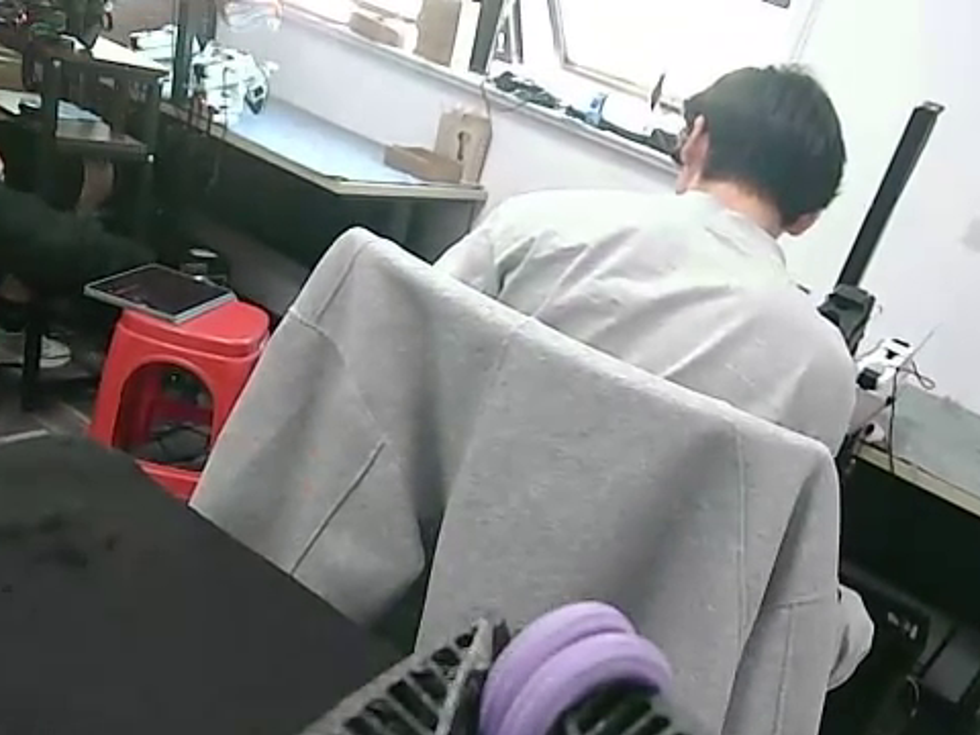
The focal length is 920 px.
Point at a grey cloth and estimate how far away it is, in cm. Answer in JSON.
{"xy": [419, 429], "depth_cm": 85.6}
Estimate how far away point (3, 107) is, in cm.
201.9
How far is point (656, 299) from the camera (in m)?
0.890
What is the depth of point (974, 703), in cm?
197.5
